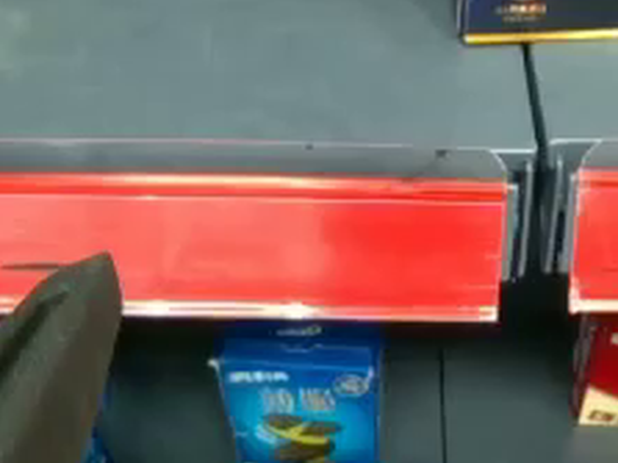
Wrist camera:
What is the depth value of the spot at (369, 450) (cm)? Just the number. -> 57.6
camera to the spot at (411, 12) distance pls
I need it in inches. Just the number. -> 11.3
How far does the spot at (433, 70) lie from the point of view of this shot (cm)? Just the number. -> 26.5
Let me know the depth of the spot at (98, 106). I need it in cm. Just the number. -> 26.1
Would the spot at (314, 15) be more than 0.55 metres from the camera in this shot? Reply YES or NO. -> NO
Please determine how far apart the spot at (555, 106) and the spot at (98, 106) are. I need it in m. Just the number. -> 0.126
